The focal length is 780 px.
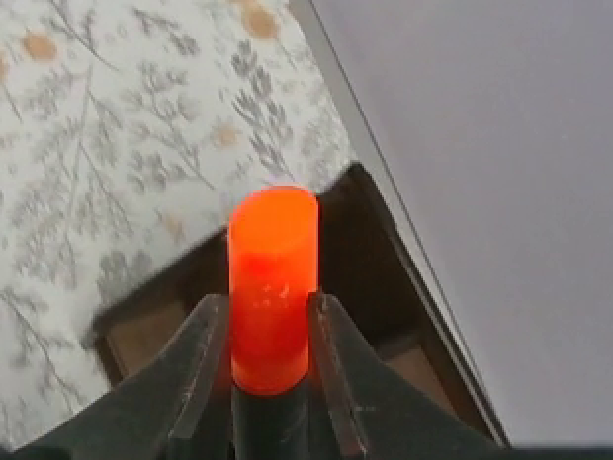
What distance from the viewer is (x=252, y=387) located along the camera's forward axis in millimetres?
142

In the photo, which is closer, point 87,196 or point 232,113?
point 87,196

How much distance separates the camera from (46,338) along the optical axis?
0.42 m

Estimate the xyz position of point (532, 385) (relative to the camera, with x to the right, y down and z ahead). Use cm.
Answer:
(15.0, 10.3, 52.1)

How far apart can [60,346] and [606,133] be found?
0.33 meters

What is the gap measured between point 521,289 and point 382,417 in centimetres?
44.7

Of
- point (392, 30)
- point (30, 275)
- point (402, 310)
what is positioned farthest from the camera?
point (392, 30)

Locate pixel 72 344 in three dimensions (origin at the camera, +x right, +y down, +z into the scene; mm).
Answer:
(-131, 64, 430)

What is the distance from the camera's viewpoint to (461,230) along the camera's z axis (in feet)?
1.79

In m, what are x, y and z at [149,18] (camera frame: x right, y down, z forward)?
(-0.110, -0.147, 0.534)

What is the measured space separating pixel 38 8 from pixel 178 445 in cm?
48.4

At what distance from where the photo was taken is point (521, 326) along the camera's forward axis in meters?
0.52

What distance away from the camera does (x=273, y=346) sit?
139 millimetres

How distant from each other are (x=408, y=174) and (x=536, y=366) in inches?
6.39

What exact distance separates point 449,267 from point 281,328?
434mm

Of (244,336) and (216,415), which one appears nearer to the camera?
(216,415)

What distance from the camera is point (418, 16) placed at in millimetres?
537

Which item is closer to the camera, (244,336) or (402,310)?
(244,336)

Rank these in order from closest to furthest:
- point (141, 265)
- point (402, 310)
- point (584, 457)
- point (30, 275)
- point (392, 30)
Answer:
point (584, 457) → point (402, 310) → point (30, 275) → point (141, 265) → point (392, 30)

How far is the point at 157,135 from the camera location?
19.79 inches

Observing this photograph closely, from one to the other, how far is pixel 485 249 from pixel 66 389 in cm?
28.5

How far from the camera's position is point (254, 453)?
15.0cm

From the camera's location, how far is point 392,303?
0.37 m
